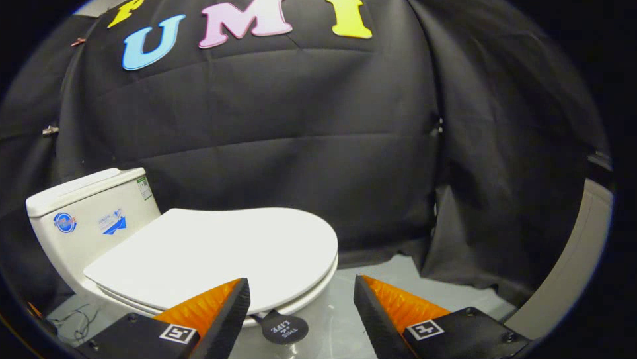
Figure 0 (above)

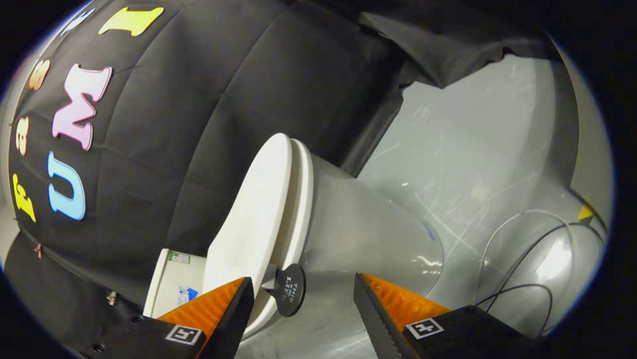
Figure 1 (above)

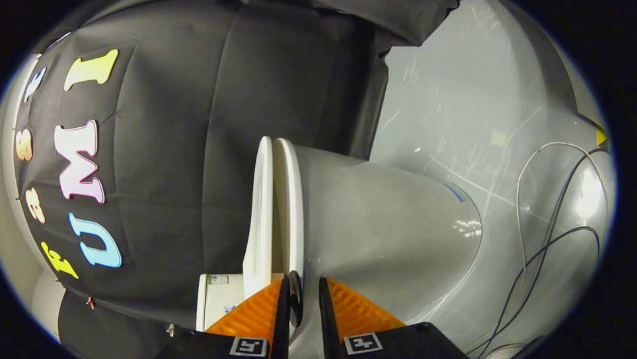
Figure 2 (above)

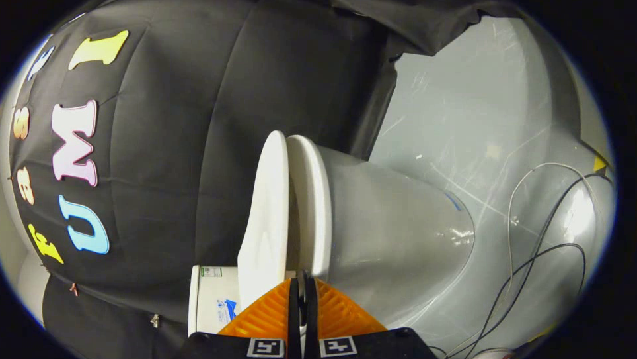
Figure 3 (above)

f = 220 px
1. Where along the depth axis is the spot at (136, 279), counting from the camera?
65.4 centimetres.
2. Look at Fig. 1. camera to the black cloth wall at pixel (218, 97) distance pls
58.0 centimetres.
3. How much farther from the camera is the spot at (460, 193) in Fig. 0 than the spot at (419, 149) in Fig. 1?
14.7 centimetres.
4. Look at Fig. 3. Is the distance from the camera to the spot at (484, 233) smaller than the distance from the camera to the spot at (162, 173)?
Yes.
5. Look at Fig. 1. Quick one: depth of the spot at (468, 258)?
33.3 centimetres.
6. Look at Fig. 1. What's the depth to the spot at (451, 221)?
41.1 centimetres.
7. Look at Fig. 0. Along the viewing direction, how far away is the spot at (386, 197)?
83.2 centimetres.
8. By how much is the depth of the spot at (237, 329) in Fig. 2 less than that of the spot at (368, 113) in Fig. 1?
69.9 centimetres.
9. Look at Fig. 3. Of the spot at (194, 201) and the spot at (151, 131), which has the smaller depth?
The spot at (151, 131).
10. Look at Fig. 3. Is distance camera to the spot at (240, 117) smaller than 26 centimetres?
No.
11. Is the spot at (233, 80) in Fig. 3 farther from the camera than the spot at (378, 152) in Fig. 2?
No.
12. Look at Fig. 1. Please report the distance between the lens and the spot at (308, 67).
63.1 centimetres.
